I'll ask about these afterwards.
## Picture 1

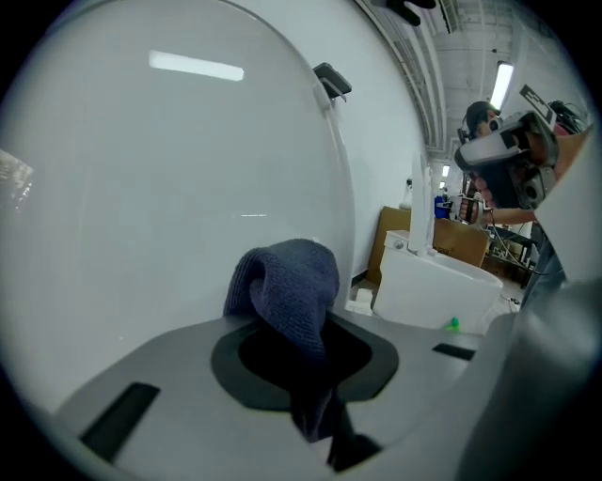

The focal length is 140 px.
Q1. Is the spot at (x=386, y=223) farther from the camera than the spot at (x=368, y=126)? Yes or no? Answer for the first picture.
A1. Yes.

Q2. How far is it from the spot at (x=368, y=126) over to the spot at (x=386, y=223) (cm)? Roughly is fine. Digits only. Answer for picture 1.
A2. 71

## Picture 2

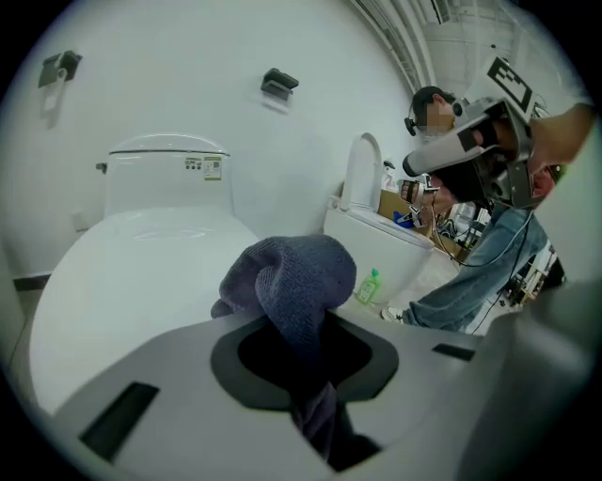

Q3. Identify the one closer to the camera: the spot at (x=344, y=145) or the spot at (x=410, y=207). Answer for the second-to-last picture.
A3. spot at (x=344, y=145)

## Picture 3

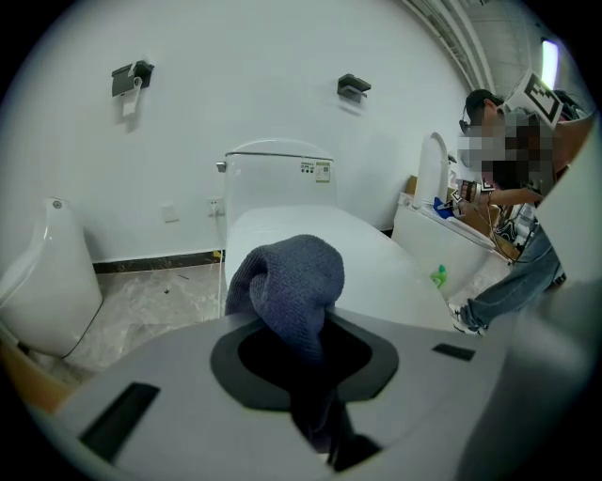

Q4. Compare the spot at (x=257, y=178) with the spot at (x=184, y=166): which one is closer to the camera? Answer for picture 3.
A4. spot at (x=257, y=178)

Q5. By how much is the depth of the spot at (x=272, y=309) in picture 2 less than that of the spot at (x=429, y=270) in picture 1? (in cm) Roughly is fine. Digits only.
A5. 45

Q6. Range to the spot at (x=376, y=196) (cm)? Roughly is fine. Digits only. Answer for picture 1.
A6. 94

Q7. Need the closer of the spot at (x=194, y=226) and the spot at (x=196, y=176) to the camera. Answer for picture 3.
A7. spot at (x=196, y=176)

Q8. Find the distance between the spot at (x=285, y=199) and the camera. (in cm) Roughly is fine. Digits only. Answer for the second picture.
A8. 94

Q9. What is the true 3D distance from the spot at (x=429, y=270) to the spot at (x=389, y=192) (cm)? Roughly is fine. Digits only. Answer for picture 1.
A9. 82

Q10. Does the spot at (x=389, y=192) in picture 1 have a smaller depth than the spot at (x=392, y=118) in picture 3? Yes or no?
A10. No.

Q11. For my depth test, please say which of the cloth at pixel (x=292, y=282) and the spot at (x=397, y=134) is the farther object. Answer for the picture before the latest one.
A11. spot at (x=397, y=134)

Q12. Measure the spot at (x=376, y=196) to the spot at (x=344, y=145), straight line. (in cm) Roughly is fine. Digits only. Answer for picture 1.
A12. 52

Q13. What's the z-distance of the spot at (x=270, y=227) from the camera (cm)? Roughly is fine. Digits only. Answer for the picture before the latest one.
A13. 96

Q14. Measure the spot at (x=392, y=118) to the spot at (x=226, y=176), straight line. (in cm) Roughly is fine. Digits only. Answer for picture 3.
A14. 118

